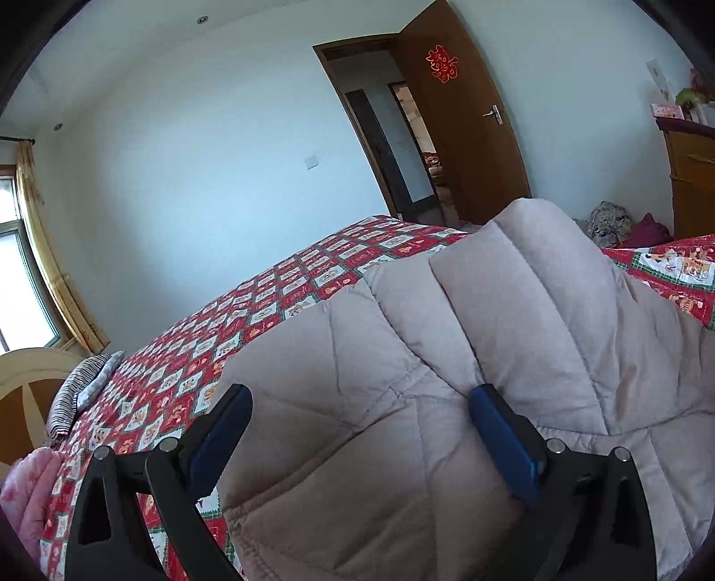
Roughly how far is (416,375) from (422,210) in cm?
413.0

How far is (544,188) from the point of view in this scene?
1564mm

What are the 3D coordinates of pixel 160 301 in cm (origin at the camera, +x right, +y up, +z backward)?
(-162.2, 5.6, -180.5)

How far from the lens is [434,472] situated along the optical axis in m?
0.083

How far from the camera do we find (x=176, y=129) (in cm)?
142.7

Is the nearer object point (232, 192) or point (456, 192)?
point (232, 192)

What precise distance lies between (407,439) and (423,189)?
171.37 inches

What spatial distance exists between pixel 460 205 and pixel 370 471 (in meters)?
2.859

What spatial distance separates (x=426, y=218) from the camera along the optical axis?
3.503 meters

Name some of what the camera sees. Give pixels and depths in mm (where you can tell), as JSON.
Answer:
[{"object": "striped pillow", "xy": [65, 396]}, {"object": "open door", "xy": [464, 133], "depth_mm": 1849}, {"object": "large beige quilted puffer coat", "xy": [447, 402], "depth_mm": 103}]

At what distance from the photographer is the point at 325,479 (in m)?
0.089

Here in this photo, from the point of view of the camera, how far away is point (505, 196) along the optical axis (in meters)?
1.895

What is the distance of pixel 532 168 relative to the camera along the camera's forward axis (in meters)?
1.561

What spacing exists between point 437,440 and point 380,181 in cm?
229.8

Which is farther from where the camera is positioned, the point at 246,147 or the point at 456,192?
the point at 456,192

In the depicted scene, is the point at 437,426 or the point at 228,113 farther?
the point at 228,113

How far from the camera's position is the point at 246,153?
1705 millimetres

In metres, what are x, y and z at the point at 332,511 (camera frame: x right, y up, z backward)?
(-0.010, -0.072, -0.078)
